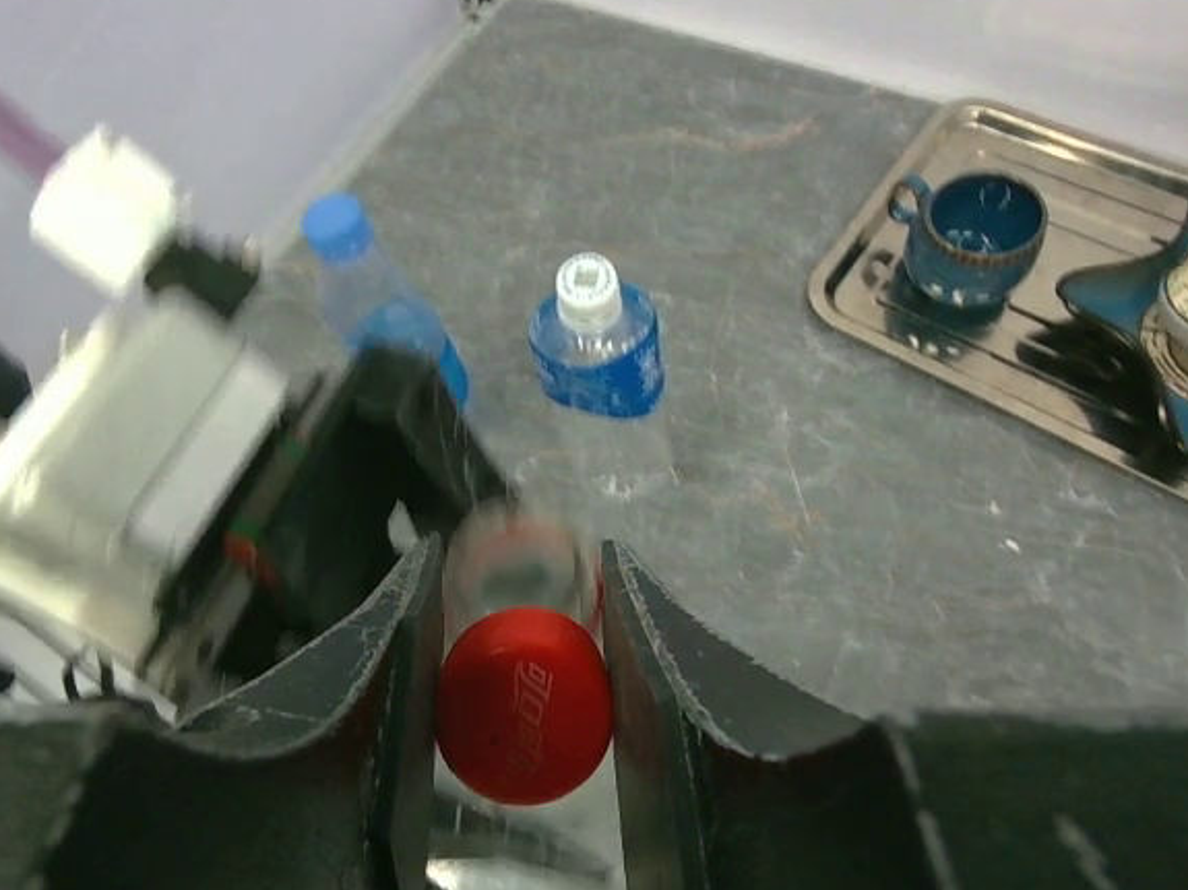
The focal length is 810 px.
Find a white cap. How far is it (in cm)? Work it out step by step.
Position in the image: (587, 292)
Edges: (588, 252), (588, 331)
Apparent size = 331 - 252 = 79 px
True size: about 3.7 cm
Depth = focal length * true size / apparent size = 810 * 3.7 / 79 = 37.9 cm
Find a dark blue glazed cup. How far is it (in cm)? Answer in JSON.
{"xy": [974, 232], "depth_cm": 56.3}
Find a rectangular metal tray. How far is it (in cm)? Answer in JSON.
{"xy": [1005, 376], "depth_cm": 54.9}
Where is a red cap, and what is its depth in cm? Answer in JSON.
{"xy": [523, 707], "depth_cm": 12.3}
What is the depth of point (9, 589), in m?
0.133
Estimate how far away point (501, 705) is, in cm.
12.3
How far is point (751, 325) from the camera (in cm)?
60.1
